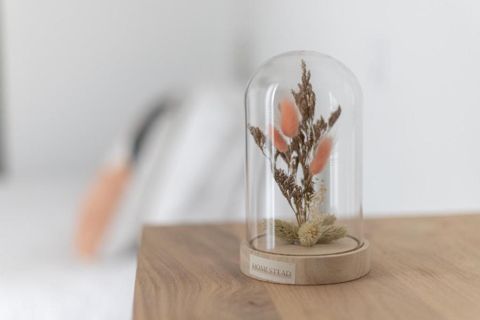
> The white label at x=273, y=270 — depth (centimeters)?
approx. 65cm
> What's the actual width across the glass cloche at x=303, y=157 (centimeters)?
approx. 9cm
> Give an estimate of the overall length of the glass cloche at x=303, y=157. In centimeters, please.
approx. 17cm
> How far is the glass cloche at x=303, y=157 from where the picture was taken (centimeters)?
approx. 67cm
